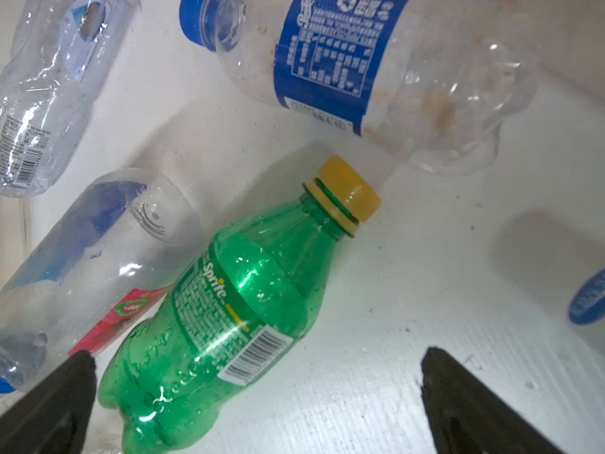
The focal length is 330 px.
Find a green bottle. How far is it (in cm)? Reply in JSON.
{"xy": [236, 302], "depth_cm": 13.7}
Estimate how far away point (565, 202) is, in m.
0.138
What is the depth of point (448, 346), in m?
0.153
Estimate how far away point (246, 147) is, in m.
0.200
